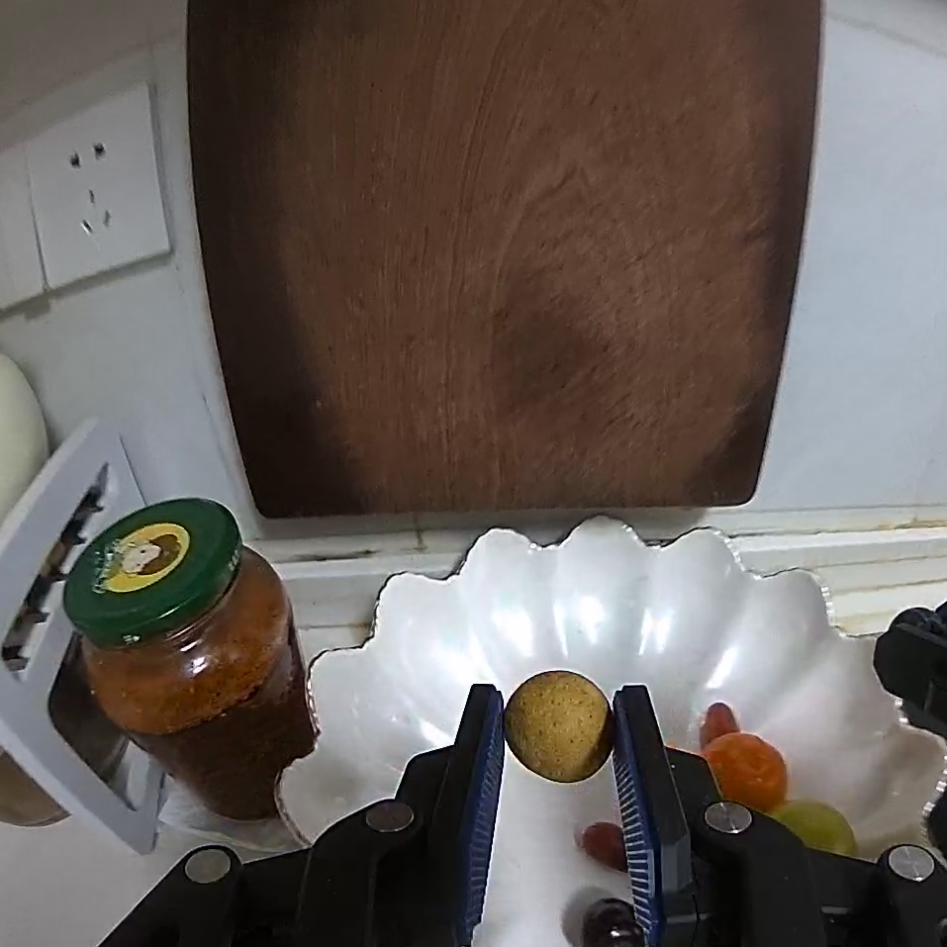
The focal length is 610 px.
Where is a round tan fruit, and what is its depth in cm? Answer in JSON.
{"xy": [557, 724], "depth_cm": 11.3}
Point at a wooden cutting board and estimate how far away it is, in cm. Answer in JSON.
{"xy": [506, 193], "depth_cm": 21.5}
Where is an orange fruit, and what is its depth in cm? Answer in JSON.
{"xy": [748, 762], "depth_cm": 25.1}
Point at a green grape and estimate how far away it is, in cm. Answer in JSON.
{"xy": [817, 821], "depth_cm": 21.4}
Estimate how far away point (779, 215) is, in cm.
22.4
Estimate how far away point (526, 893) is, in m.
0.238
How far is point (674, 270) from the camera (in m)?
0.240
